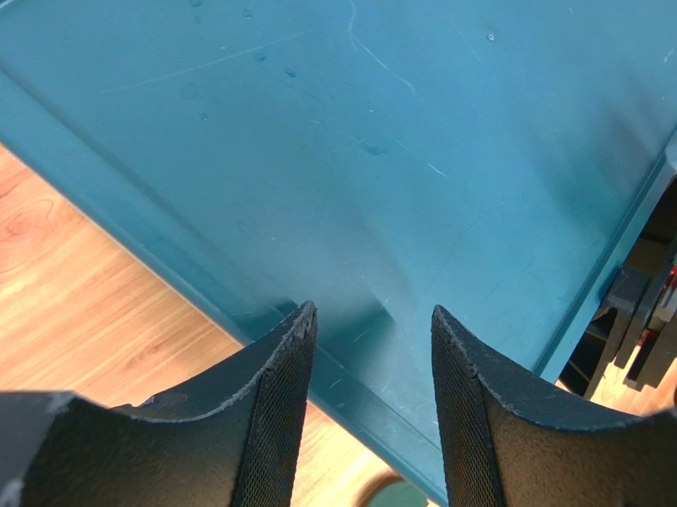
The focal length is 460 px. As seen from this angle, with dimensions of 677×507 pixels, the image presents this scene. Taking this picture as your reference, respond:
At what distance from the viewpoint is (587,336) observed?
232 mm

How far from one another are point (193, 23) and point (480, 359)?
0.141m

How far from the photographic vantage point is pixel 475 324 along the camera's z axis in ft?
0.572

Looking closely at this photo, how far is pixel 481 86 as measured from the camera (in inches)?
7.50

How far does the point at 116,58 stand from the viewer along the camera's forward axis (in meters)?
0.147

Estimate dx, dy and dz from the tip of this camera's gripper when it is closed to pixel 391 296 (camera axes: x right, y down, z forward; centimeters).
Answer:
(0.9, -0.5, 1.8)

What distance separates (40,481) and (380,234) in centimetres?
14.2

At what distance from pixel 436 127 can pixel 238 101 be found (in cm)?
7.6

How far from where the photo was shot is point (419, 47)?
18.4 cm

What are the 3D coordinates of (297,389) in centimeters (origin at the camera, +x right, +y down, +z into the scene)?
(-1.0, 3.3, 11.1)

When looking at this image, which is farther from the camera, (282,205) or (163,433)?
(282,205)

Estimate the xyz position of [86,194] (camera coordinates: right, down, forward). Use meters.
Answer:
(-0.074, -0.017, 0.140)

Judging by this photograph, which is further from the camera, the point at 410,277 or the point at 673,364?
the point at 673,364

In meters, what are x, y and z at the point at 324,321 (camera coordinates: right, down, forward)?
(-0.005, 0.023, 0.158)

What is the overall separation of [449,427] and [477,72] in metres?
0.151

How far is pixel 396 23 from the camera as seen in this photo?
0.597ft

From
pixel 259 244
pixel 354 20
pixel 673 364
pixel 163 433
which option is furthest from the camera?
pixel 673 364

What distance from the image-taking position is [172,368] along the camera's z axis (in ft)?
0.955

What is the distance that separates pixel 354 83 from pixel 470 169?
2.25 inches

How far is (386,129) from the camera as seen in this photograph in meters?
0.174

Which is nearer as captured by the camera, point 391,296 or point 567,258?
point 391,296

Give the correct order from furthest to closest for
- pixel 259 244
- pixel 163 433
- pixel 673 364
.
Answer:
pixel 673 364 → pixel 259 244 → pixel 163 433

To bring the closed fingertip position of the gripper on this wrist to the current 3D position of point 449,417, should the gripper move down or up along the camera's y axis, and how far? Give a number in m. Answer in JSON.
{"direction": "down", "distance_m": 0.017}

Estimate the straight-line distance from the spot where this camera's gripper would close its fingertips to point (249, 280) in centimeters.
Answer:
4.1

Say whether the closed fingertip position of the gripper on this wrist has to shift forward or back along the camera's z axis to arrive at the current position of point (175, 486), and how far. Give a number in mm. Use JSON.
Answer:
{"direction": "back", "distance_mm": 95}

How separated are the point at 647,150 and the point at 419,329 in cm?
15.5

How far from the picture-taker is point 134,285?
0.291 metres
